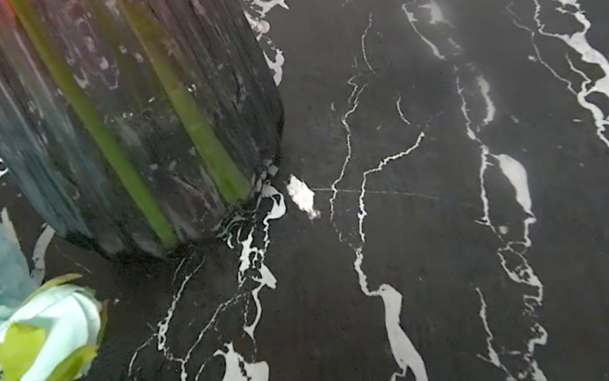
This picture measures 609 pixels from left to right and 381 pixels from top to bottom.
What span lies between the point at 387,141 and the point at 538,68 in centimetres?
8.0

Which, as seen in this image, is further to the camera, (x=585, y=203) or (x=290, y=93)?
(x=290, y=93)

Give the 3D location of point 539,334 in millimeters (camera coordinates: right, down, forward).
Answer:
(80, 45, 169)

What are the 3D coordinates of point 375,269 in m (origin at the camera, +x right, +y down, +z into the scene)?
(0.027, 0.027, 0.188)

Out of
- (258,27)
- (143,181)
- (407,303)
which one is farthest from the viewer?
(258,27)

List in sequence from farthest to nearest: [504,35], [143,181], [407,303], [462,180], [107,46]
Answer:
[504,35] → [462,180] → [407,303] → [143,181] → [107,46]

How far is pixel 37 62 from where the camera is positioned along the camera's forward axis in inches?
5.14

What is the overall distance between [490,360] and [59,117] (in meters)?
0.153

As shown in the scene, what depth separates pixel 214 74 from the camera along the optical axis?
0.151m

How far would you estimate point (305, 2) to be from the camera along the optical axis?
10.67 inches

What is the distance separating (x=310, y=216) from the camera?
20.3cm

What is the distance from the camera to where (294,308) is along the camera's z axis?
18.5cm

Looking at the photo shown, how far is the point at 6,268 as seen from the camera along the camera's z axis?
0.152m

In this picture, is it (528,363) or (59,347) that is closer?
(59,347)

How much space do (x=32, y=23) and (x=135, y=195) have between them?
0.058m

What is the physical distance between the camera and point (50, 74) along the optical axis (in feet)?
0.438

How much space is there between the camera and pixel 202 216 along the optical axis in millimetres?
178

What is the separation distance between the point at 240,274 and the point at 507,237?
10.3cm

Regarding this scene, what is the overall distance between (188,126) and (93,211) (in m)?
0.043

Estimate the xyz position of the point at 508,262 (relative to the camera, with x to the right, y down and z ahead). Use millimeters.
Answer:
(75, 24, 182)

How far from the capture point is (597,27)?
0.764ft

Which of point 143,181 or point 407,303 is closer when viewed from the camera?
point 143,181
